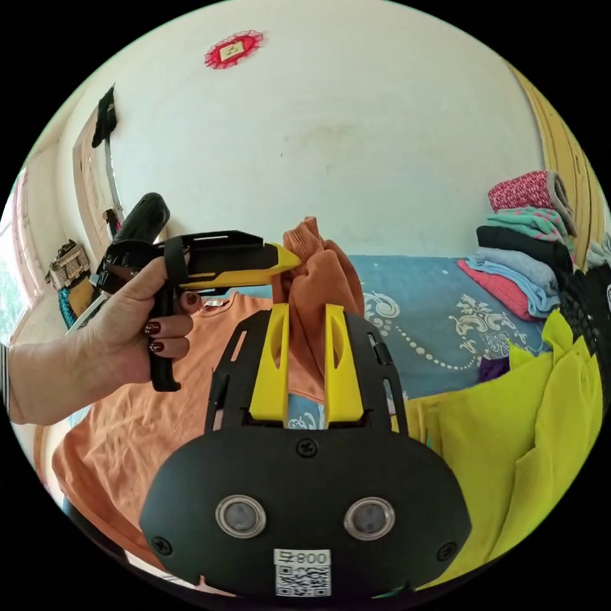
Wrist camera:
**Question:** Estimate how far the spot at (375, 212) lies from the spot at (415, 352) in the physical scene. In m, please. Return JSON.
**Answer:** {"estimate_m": 0.53}

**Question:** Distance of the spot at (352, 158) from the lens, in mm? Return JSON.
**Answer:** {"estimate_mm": 479}

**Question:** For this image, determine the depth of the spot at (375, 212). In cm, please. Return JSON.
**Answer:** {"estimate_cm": 59}

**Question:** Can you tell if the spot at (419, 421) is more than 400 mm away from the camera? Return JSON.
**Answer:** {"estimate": false}

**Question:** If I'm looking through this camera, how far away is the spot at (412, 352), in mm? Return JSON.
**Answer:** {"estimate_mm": 324}

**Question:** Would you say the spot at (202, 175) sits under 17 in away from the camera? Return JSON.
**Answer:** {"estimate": false}

